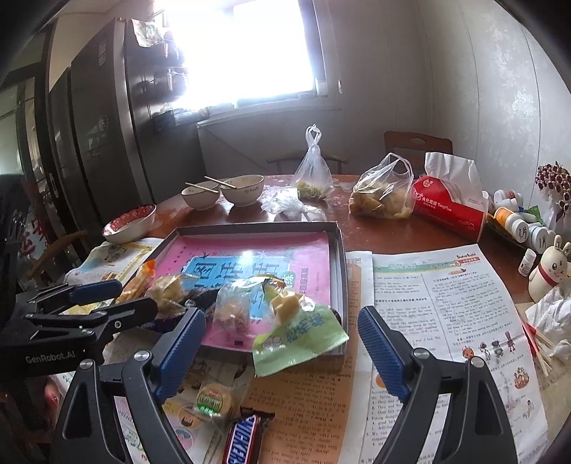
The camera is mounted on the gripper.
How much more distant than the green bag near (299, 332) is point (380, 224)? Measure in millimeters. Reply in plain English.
231 mm.

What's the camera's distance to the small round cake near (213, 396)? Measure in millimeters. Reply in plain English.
151 mm.

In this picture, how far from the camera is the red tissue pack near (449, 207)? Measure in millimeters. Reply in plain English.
That's 337 mm.

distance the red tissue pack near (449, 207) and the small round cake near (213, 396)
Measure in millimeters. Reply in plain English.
The distance is about 481 mm.

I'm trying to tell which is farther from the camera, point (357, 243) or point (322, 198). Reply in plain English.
I'd go with point (322, 198).

